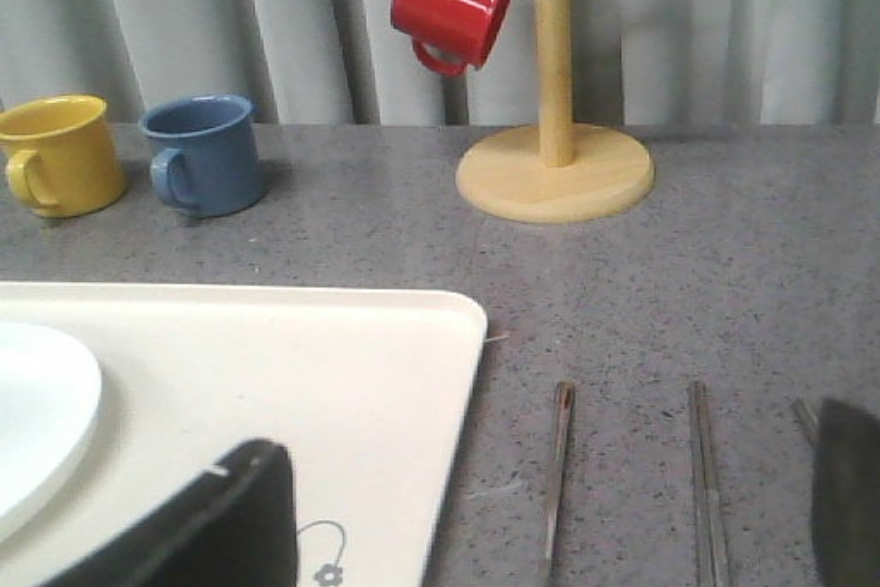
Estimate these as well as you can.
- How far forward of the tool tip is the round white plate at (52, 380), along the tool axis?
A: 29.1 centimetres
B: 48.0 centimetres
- A
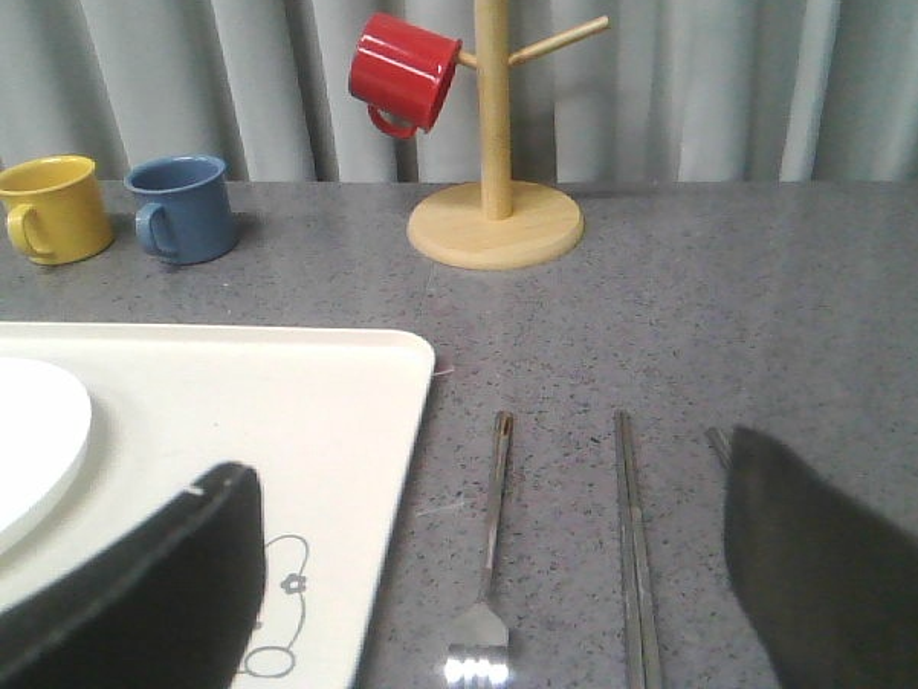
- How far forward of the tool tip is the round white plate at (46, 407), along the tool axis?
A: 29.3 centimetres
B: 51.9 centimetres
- A
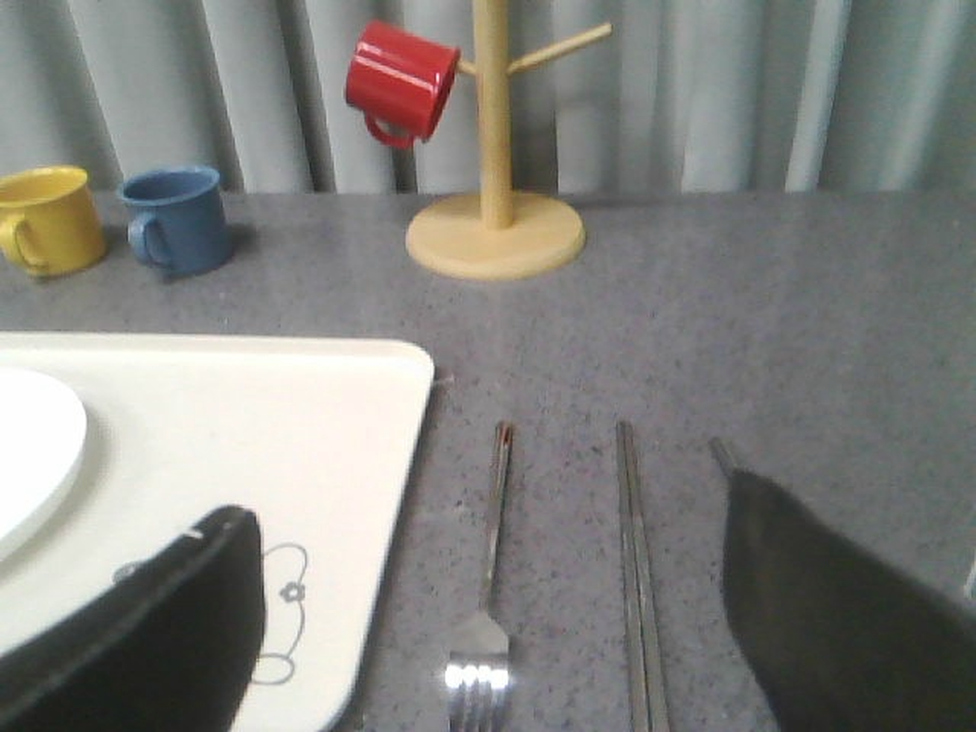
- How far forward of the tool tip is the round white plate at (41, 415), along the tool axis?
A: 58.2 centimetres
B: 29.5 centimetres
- B
